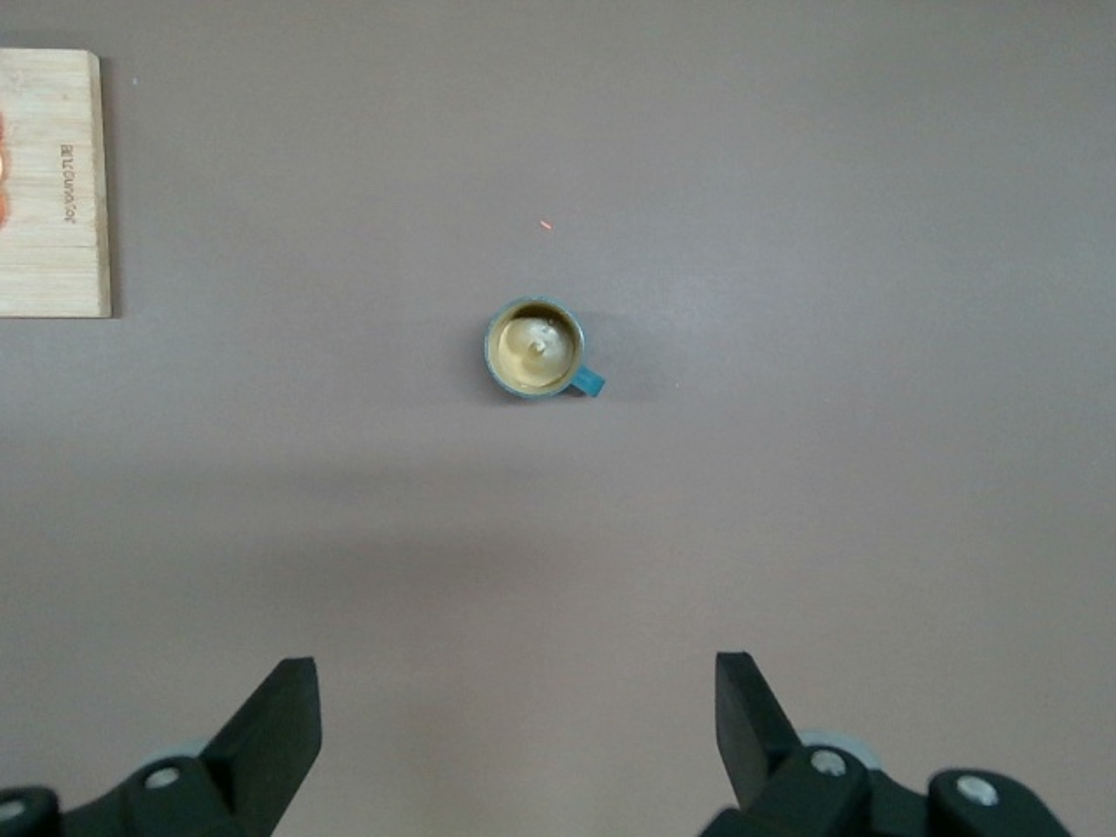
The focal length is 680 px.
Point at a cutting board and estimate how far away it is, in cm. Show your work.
Location: (53, 140)
Edge pixels: (55, 51), (55, 316)
Size in pixels = 316 - 51 = 265 px
Real size ~ 23.8 cm
Distance from the camera = focal length * real size / size in pixels = 680 * 23.8 / 265 = 61.1 cm
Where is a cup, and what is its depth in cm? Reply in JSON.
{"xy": [532, 340], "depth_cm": 64.2}
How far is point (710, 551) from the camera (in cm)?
66.4
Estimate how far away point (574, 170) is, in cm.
63.4
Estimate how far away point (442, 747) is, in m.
0.678
